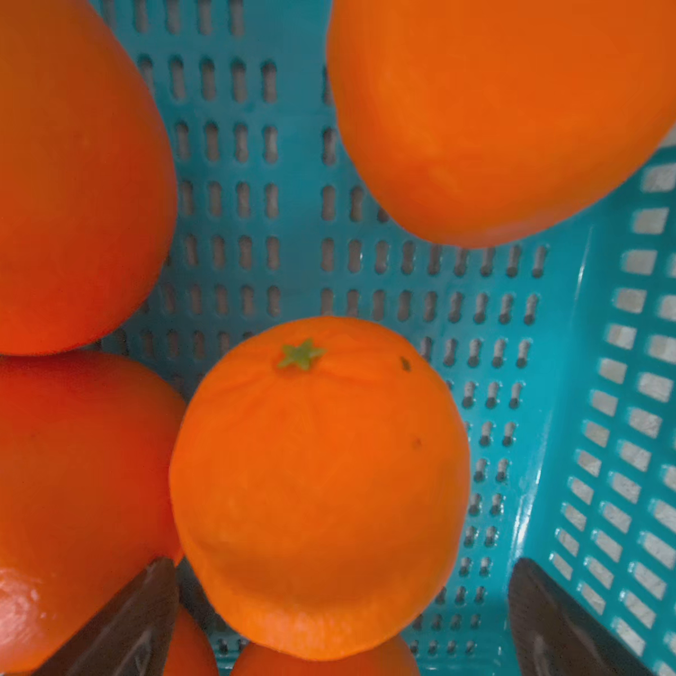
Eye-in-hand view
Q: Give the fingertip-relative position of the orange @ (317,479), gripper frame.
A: 6 millimeters to the left, 32 millimeters up, 5 millimeters back
